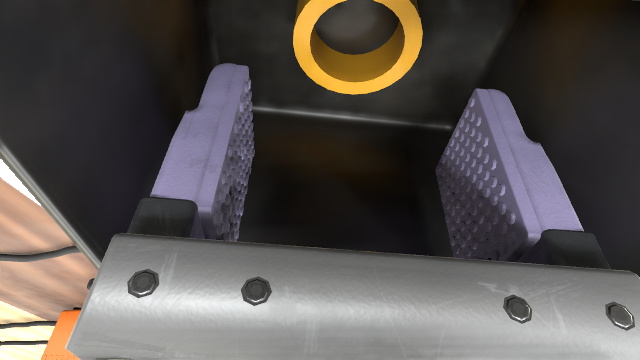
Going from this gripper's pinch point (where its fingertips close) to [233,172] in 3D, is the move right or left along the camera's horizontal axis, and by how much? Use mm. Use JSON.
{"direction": "left", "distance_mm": 33}

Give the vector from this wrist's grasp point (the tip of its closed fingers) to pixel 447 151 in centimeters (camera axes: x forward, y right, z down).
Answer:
(0.3, 3.2, 0.9)

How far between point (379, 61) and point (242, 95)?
0.234 ft

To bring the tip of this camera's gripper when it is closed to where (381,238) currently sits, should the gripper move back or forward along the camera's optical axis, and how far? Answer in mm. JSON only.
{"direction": "forward", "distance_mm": 26}

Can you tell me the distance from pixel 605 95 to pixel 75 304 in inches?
20.54

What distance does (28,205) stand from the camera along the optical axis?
0.279 m

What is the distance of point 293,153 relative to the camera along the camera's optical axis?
0.178 meters

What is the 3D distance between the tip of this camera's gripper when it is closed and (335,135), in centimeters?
5.8

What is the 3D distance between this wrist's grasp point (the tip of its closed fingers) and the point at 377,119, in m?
0.068

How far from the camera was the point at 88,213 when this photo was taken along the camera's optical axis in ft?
0.265

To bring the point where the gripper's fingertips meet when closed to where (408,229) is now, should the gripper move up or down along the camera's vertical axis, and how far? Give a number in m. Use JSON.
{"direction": "down", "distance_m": 0.039}

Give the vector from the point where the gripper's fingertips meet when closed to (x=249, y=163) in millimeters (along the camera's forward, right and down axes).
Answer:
(-2, -34, 13)

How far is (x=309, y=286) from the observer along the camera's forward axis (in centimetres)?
6.4

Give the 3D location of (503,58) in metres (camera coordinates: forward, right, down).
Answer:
(0.155, 0.073, -0.048)

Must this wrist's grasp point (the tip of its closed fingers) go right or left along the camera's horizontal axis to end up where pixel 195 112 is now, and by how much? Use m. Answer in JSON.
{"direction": "left", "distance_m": 0.042}

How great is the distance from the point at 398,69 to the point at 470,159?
0.052 metres

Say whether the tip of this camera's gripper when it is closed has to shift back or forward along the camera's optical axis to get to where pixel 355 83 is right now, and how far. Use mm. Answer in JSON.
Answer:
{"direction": "forward", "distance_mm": 25}

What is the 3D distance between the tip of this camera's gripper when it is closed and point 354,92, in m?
0.033

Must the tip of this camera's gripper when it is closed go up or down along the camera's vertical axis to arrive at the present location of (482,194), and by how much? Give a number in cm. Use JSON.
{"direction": "down", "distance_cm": 2.3}

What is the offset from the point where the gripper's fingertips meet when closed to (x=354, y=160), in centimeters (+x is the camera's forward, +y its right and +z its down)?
(4.9, 0.5, 1.0)
